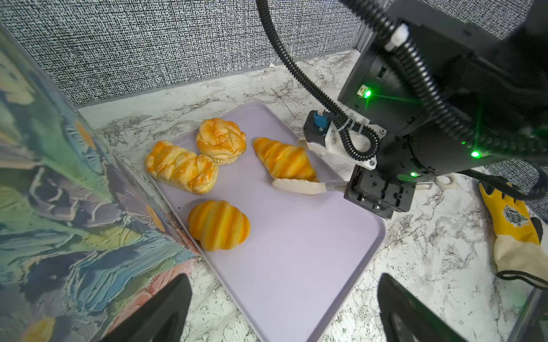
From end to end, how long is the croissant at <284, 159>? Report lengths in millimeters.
About 113 millimeters, I think.
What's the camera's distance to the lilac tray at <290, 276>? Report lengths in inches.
Approximately 11.4 inches.
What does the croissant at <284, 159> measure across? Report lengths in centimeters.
Looks like 6.2 centimeters.
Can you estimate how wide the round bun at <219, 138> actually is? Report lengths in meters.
Just about 0.084 meters.
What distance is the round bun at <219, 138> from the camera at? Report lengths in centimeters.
Estimated at 33.5 centimeters.
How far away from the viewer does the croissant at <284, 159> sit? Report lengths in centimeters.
I'd estimate 34.6 centimeters.
